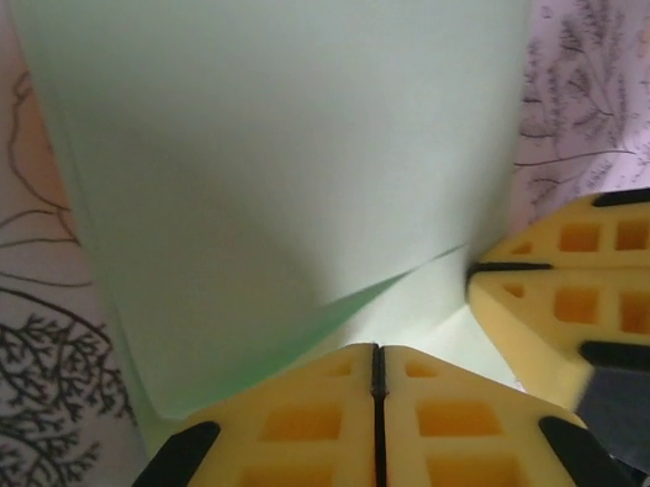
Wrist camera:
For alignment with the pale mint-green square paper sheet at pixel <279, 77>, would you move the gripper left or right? Left.
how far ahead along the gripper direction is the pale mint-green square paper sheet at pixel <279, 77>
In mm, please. 5 millimeters.
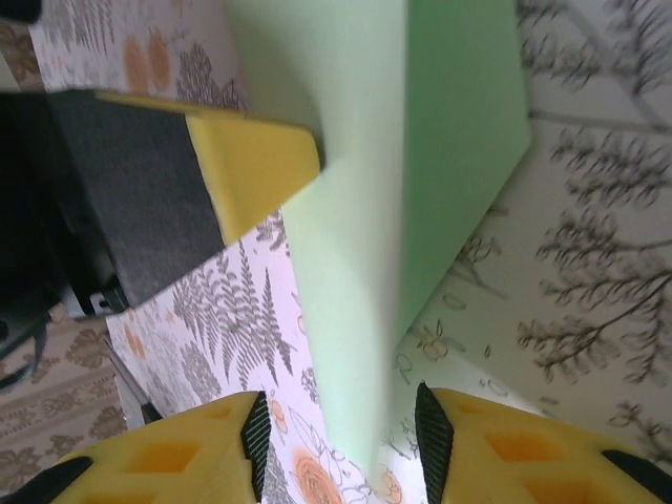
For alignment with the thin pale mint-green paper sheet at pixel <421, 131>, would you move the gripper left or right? Right.
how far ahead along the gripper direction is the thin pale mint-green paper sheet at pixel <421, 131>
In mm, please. 33 millimeters.
